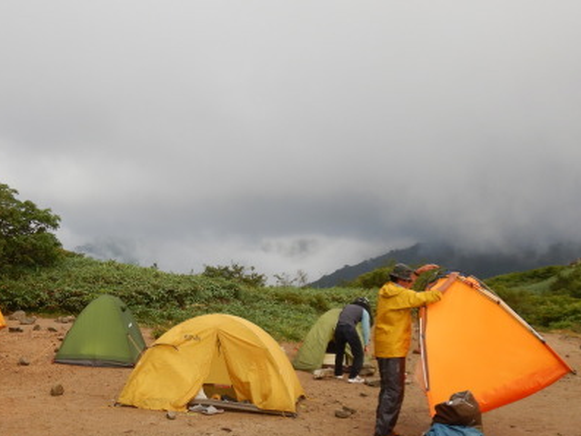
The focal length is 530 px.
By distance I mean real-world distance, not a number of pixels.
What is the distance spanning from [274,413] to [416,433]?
1974 mm

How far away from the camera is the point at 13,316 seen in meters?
14.7

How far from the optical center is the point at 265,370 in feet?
25.7

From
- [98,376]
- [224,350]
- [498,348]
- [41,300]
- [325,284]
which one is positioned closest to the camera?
[498,348]

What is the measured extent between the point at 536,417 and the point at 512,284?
31.3 metres

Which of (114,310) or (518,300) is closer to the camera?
(114,310)

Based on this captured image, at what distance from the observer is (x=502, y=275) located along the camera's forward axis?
42047mm

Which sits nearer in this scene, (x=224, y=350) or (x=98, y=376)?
(x=224, y=350)

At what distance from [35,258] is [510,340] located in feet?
61.7

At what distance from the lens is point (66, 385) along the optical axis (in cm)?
878

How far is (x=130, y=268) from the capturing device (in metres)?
22.6

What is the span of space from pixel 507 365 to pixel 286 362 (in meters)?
3.23

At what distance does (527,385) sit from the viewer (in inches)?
252

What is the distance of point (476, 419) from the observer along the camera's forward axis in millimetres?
5084

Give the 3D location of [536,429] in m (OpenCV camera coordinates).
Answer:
(3.32, 2.92, 7.57)

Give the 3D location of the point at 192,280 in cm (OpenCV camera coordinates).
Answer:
(-400, 255, 2120)

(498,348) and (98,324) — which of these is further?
(98,324)

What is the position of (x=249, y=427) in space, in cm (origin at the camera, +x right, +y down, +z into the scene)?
(-55, 282, 689)

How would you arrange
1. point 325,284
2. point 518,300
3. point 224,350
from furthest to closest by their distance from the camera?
point 325,284
point 518,300
point 224,350

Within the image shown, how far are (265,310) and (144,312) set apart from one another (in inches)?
179

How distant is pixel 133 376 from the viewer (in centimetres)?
757

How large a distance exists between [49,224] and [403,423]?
692 inches

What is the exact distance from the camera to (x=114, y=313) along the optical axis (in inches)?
424
